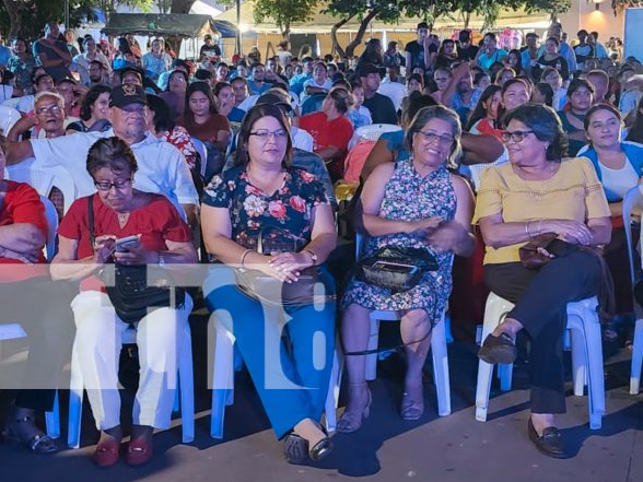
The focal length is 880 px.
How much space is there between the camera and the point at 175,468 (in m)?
3.34

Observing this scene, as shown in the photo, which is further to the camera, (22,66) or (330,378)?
(22,66)

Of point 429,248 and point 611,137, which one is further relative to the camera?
point 611,137

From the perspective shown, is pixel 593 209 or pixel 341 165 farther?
pixel 341 165

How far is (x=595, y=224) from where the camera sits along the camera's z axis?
3.91m

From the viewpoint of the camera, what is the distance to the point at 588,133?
15.9ft

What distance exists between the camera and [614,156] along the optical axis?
482 cm

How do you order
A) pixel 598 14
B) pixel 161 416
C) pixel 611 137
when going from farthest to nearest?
pixel 598 14, pixel 611 137, pixel 161 416

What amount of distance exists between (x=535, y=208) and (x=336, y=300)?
980 millimetres

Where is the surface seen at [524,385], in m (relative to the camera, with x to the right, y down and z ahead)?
(0.96, 0.68, 4.16)

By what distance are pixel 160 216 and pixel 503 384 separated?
69.6 inches

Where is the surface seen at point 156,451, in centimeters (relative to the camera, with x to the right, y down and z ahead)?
(-65, 83, 348)

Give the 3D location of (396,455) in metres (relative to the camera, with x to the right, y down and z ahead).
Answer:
(0.29, 0.83, 3.43)

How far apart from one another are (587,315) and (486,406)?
1.89 feet

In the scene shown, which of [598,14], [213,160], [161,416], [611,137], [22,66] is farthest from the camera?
[598,14]

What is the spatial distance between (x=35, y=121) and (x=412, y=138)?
2.37 meters

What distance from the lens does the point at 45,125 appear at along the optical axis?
194 inches

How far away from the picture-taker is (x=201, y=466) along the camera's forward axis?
3.36 meters

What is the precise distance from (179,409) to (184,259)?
710mm

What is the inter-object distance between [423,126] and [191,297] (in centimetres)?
129

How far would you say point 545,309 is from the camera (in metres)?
3.55

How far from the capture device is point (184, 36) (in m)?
28.6

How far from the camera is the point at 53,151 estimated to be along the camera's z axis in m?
4.57
